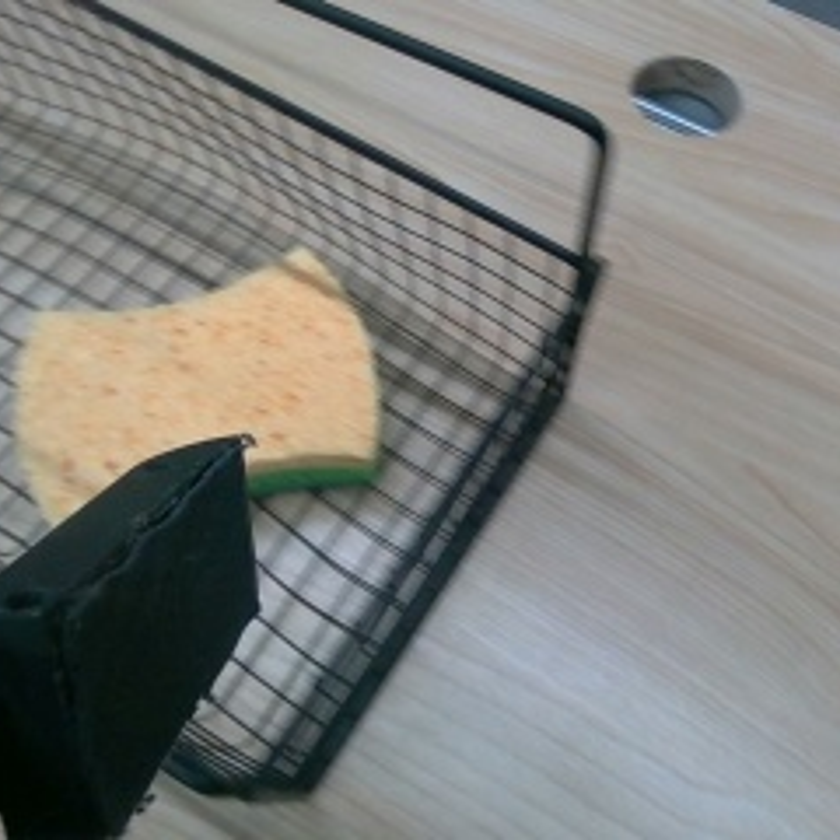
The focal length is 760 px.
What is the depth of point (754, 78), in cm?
34.2
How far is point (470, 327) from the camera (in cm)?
26.9
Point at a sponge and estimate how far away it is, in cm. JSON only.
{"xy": [239, 358], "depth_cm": 22.5}
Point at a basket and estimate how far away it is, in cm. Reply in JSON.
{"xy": [138, 169], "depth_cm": 29.0}
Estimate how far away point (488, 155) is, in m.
0.308
